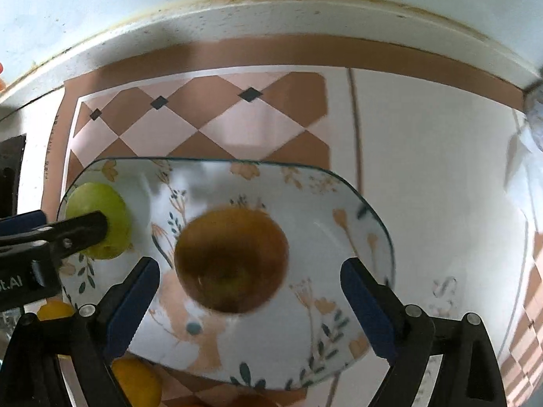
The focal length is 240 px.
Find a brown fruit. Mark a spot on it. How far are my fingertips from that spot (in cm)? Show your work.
Where the fingertips would meet: at (250, 259), depth: about 12.9 cm
Brown fruit: at (232, 259), depth: about 10.8 cm
Ahead = object depth - fingertip depth = 10.8 - 12.9 = -2.1 cm
Right of the fingertips: about -0.8 cm
Down from the fingertips: about -0.6 cm
Straight-line distance = sqrt(ahead^2 + right^2 + down^2) = sqrt((-2.1)^2 + (-0.8)^2 + (-0.6)^2) = 2.3 cm
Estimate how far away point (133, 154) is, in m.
0.20
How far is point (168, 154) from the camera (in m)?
0.19
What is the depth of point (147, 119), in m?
0.20
